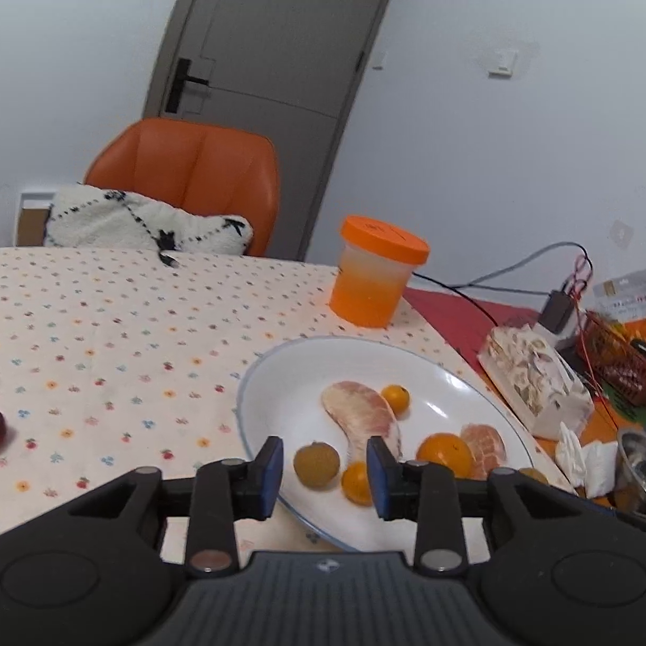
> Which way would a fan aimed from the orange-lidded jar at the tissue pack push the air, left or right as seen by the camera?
right
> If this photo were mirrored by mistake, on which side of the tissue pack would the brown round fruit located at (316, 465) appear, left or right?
right
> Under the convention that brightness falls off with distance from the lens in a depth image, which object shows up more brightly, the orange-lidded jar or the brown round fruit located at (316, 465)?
the brown round fruit
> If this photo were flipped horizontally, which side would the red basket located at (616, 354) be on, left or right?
left
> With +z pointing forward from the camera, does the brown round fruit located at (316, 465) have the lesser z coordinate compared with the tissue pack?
yes
